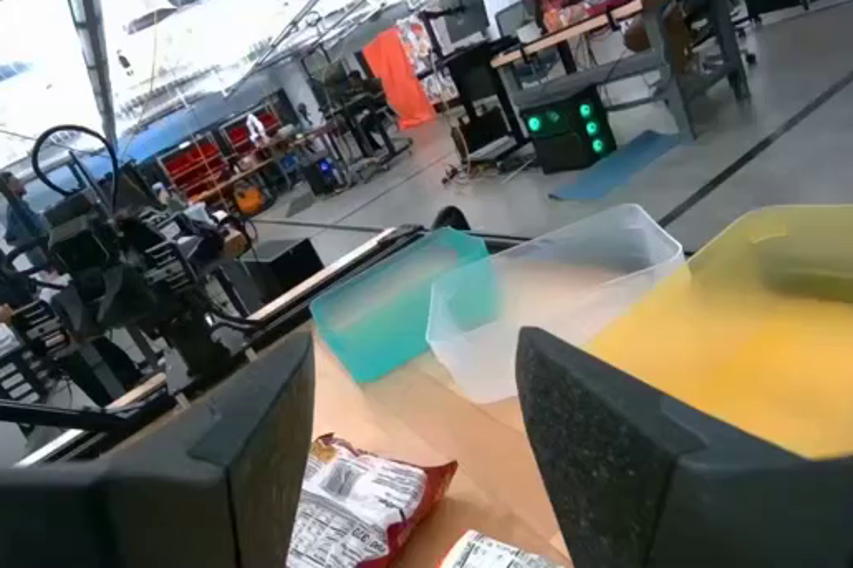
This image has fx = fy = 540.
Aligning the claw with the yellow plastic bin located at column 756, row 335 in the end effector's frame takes 24 centimeters to the right and 10 centimeters down.
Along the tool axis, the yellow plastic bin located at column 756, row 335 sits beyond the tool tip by 21 centimeters.
